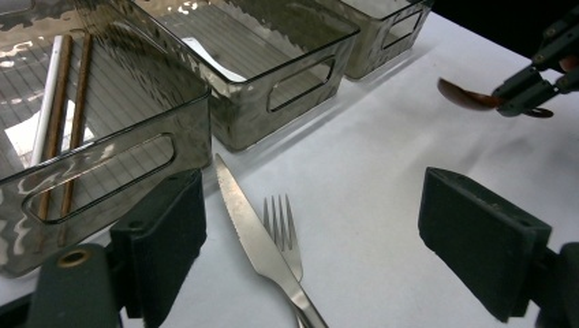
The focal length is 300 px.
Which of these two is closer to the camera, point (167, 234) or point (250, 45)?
point (167, 234)

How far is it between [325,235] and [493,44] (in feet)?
1.531

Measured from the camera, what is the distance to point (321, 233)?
0.229m

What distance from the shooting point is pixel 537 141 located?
1.113 ft

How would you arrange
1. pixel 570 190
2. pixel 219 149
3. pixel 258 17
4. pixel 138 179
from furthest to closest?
pixel 258 17 > pixel 570 190 > pixel 219 149 > pixel 138 179

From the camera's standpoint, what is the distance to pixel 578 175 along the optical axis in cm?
31.4

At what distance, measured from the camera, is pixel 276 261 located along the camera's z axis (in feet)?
0.646

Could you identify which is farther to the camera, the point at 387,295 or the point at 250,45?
the point at 250,45

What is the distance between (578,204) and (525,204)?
60 millimetres

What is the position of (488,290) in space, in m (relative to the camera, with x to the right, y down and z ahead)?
(0.049, 0.031, 0.072)

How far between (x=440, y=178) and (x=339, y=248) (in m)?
0.149

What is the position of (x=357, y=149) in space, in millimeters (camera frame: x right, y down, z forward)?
(66, -14, 289)

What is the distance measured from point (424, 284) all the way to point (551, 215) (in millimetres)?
161

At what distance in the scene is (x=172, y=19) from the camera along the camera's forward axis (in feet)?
1.244

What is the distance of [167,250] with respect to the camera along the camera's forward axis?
0.070m

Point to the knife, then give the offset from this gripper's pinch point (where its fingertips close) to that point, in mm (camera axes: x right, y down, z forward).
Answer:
[256, 239], offset (-32, 44, 88)

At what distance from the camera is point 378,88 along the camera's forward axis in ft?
1.167

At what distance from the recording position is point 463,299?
0.697ft
